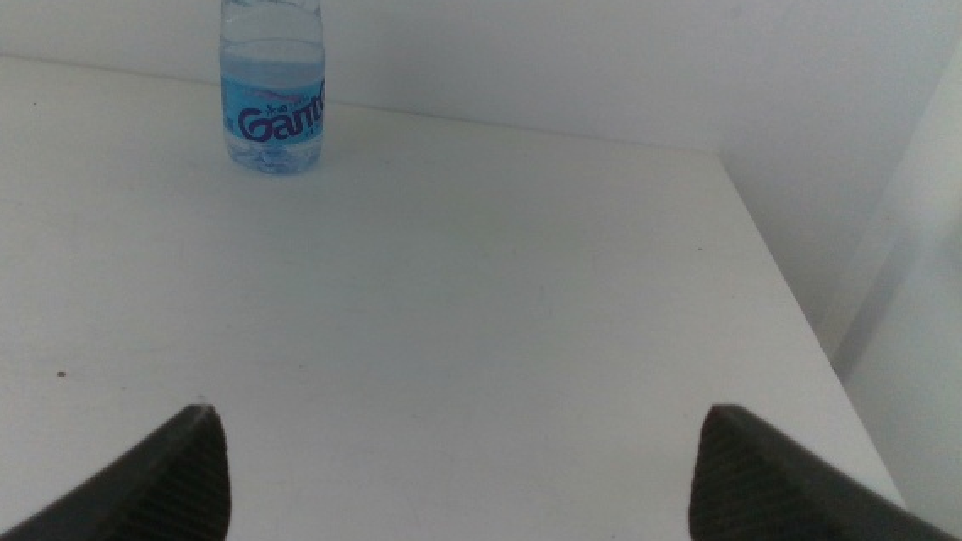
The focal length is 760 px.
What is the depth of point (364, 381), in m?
0.36
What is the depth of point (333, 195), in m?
0.51
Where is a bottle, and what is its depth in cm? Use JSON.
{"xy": [273, 24], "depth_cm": 46.2}
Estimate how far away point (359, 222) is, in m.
0.48
